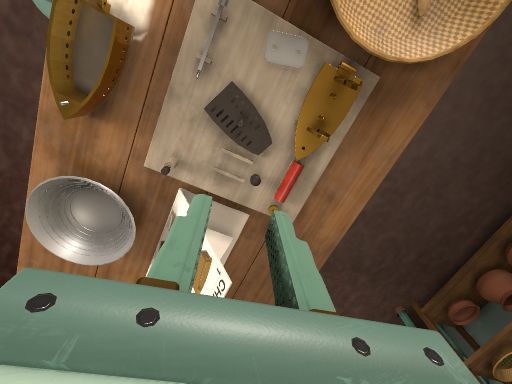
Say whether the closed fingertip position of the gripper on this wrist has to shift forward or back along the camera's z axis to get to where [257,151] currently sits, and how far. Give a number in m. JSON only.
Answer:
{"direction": "forward", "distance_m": 0.416}

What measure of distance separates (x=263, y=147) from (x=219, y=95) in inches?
5.71

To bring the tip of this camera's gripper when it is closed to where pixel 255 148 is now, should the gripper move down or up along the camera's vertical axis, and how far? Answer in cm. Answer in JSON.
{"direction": "up", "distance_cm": 11.5}

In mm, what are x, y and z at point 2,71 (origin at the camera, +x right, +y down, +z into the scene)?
(-1199, -570, 1168)

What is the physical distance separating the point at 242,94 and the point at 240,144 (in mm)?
105

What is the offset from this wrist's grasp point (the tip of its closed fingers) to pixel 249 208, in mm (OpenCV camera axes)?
(-7, 28, 500)

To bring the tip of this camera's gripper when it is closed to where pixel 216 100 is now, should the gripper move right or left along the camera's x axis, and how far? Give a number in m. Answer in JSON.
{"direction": "left", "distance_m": 0.073}

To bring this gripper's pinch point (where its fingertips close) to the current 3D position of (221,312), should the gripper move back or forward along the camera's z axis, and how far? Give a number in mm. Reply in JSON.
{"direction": "back", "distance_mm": 93}

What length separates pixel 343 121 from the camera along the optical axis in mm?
562

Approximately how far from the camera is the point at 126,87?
1.711 feet

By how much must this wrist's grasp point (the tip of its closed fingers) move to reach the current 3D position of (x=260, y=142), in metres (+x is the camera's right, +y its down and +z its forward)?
(0.020, -0.128, 0.408)

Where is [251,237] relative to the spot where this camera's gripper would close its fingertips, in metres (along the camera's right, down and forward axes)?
(-0.003, 0.111, 0.537)

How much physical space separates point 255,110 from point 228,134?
0.258ft

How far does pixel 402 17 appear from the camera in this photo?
0.494 m

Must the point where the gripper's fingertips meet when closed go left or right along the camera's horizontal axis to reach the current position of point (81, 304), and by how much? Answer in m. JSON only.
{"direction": "left", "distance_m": 0.026}

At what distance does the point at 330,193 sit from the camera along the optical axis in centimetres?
64.7

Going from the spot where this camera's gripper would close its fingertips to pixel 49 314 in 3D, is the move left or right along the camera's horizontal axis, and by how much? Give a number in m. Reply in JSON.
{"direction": "left", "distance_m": 0.030}

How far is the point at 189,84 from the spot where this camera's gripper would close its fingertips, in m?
0.454

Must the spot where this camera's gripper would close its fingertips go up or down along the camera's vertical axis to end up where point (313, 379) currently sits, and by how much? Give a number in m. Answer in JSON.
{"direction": "down", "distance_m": 0.023}

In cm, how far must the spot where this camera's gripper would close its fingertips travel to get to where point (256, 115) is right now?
42.5
